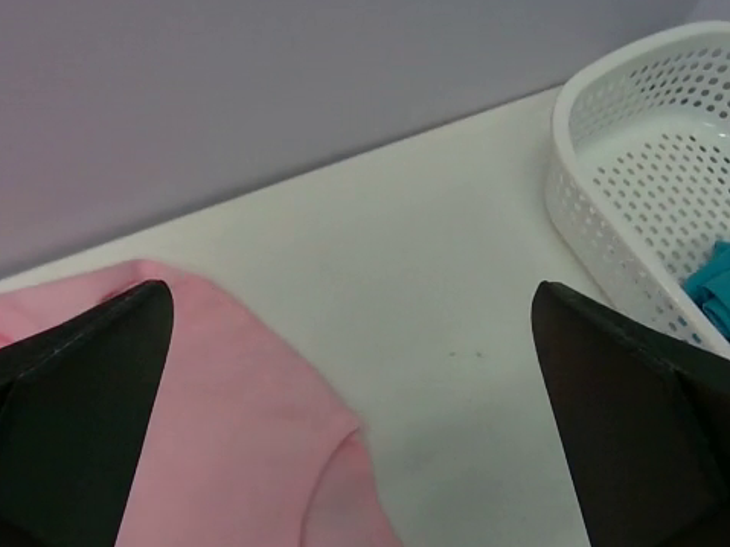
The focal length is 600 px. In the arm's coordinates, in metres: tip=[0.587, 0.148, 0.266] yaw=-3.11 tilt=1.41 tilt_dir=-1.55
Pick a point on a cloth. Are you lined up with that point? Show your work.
Cloth: at (255, 485)
Where the gripper would land if lowered vertically: (333, 452)
Error right in the image ≈ -0.046 m
Error up in the image ≈ -0.019 m
Image right, in the arm's axes = (cos(yaw), sin(yaw)) = (cos(-3.11), sin(-3.11)) = (-1.000, -0.032)
Image up, in the arm's axes = (-sin(yaw), cos(yaw)) = (0.032, -1.000)
Move = error right × image right + error up × image up = -0.046 × (-1.000, -0.032) + (-0.019) × (0.032, -1.000) = (0.045, 0.020) m
New position = tip + move = (0.587, 0.148) + (0.045, 0.020) = (0.632, 0.168) m
Length of the move = √(0.045² + 0.020²) = 0.049 m
Lined up (within 0.02 m)? 0.049 ≥ 0.02, so no
